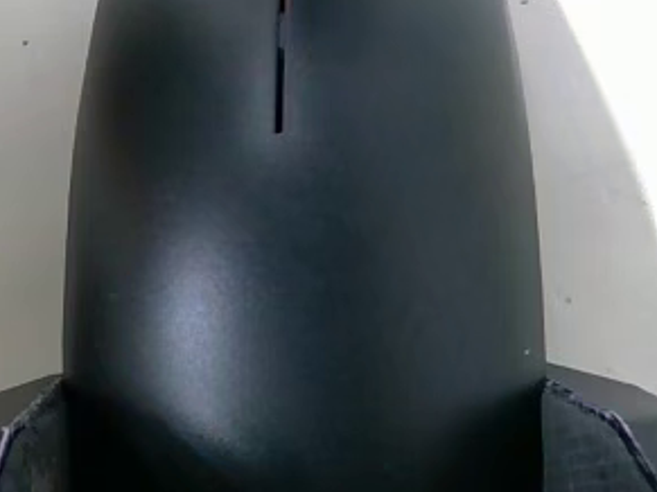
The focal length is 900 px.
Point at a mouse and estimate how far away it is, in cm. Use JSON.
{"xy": [305, 312], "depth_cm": 8.6}
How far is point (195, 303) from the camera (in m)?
0.089
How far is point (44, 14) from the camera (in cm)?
14.1
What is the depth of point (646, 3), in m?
0.124
